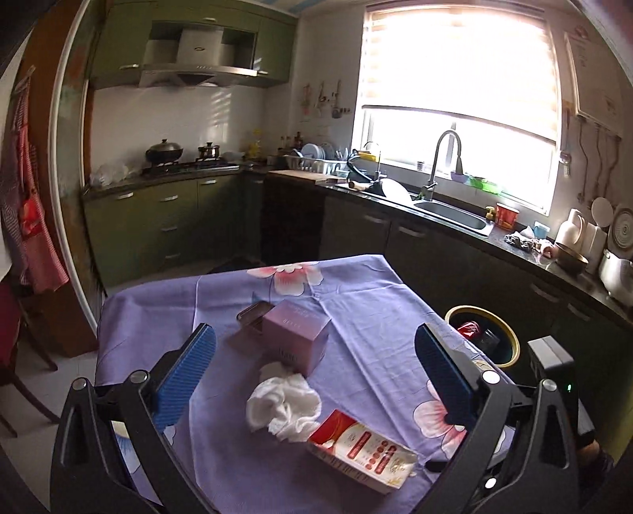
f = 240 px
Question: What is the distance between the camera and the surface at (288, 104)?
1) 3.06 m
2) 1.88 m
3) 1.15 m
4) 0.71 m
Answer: 2)

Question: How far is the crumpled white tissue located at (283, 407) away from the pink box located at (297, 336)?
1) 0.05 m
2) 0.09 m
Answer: 2)

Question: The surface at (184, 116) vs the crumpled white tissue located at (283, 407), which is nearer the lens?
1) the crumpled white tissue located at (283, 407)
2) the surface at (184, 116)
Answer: 1)

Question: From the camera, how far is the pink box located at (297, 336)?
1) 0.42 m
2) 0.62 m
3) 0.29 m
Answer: 3)

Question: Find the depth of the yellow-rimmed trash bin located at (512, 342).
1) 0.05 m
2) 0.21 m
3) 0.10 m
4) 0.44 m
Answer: 4)

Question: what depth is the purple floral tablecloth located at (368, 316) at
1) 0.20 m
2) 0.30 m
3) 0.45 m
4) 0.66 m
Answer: 3)

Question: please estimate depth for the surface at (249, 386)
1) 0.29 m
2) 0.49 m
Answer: 1)

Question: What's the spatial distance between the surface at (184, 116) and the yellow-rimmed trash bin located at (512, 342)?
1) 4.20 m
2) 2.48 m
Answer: 2)

